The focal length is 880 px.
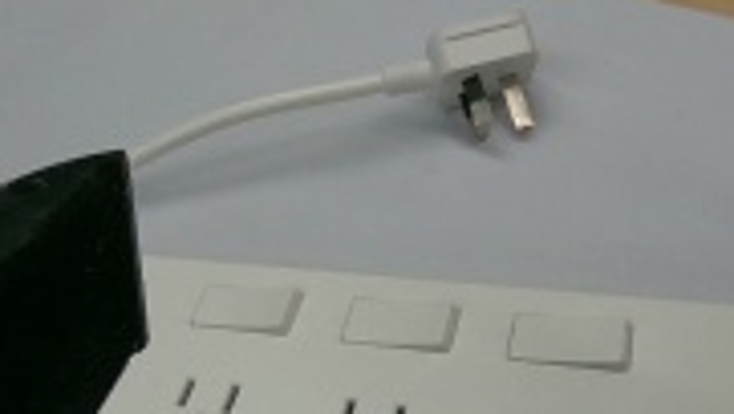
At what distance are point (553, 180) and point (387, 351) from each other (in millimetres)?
93

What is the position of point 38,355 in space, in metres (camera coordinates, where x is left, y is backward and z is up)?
(0.027, -0.079, -0.012)

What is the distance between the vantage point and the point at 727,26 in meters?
0.317

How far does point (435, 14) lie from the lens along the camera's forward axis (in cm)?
36.2

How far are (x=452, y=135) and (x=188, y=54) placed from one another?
13.3cm

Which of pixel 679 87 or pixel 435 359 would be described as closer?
pixel 435 359

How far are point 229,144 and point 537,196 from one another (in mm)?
119

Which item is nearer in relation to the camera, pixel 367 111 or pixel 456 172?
pixel 456 172

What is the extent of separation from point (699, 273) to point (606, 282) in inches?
1.05

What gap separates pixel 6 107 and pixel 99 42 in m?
0.049

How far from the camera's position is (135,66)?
1.256 ft

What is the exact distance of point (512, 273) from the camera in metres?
0.263

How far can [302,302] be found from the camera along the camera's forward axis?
24.3cm

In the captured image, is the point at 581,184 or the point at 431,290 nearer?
the point at 431,290

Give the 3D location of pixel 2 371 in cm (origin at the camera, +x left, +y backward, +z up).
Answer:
(2.9, -7.5, -1.3)

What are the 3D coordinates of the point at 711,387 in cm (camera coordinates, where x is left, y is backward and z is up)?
(-7.9, -19.8, -4.1)

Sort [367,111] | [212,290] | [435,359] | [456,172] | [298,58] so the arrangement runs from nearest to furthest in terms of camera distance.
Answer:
1. [435,359]
2. [212,290]
3. [456,172]
4. [367,111]
5. [298,58]

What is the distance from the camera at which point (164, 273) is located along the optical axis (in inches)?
10.29

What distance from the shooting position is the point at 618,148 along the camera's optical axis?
28.8 centimetres

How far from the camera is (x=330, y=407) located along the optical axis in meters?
0.219

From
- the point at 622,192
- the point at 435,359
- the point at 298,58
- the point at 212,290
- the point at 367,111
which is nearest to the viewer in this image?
the point at 435,359

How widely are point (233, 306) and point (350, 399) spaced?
47mm

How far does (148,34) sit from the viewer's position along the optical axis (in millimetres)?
399
